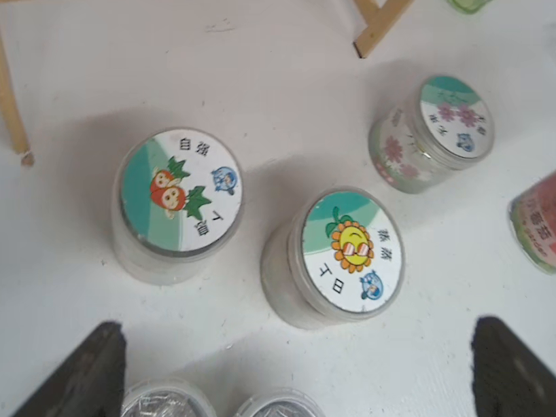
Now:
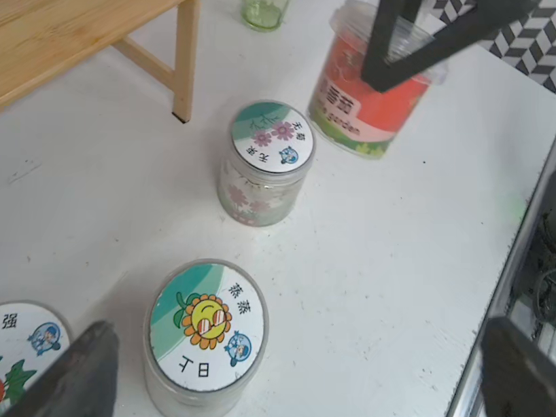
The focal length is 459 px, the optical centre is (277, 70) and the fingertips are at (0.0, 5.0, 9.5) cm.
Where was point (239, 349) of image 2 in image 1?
[372, 287]
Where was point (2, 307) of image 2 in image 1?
[200, 134]
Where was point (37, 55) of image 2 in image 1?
out of view
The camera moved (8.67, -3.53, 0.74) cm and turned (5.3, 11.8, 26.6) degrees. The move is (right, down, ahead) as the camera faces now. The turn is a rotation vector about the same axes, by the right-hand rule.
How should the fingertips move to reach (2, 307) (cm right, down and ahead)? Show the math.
Match in image 1: (200, 134)
Lens distortion: small
Corrected for the turn = (200, 134) rotated by (-5.3, -11.8, -26.6) degrees = (149, 234)
Parallax in x = 149 - 2 = 147 px
Pixels from centre = 149 - 277 = -128 px
Depth = (focal length * move right - pixels from centre * move ahead) / parallax = (459 * 8.67 - (-128) * 0.74) / 147 = (3979.53 - (-94.72)) / 147 = 4074.25 / 147 = 27.7 cm
Right of the camera ≈ -16.9 cm
Down from the camera ≈ 13.5 cm
From the fingertips = (right, down, depth) - fingertips = (-16.9, 13.5, 27.7) - (0.0, 5.0, 9.5) = (-16.9, 8.5, 18.2) cm
Between the fingers? no
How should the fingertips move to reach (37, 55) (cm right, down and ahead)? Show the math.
Match in image 1: out of view, so can't triangulate
Depth by eye ≈ 29.3 cm
Right of the camera ≈ -15.5 cm
Down from the camera ≈ -0.9 cm
From the fingertips = (right, down, depth) - fingertips = (-15.5, -0.9, 29.3) - (0.0, 5.0, 9.5) = (-15.5, -5.9, 19.8) cm
Between the fingers? no
